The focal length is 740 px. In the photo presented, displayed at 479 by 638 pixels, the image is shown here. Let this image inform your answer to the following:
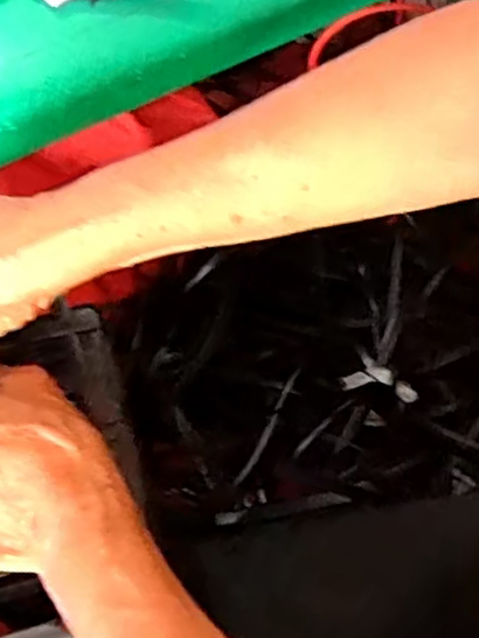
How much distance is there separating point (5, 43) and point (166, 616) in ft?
1.068

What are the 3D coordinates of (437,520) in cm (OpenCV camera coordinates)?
(12.0, 12.1, 46.5)

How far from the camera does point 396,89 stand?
0.881ft

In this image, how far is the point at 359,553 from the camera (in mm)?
461

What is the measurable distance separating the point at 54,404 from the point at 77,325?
0.071 metres

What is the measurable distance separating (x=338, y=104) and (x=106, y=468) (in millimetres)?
169

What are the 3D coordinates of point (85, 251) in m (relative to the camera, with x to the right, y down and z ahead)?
(-0.061, -0.027, 0.292)

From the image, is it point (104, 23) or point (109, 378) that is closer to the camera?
point (109, 378)

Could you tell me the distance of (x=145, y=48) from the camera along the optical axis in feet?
1.382

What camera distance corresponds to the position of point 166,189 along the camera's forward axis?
28.1 cm

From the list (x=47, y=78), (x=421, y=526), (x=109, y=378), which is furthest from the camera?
(x=421, y=526)

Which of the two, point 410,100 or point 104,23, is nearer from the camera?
point 410,100

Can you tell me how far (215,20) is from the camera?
17.04 inches

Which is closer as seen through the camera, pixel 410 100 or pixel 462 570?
pixel 410 100

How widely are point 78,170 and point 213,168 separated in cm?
49.4

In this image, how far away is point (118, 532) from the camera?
0.911 feet

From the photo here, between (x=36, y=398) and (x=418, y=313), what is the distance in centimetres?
54.0

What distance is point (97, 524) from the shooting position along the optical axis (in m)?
0.277

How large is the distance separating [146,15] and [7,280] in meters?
0.217

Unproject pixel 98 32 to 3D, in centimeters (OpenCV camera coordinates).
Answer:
(-8.3, -16.9, 41.9)

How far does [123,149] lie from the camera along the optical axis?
74.8cm

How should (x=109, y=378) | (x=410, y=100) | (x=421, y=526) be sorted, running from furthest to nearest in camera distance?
(x=421, y=526) → (x=109, y=378) → (x=410, y=100)

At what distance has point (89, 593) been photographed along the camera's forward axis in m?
0.269
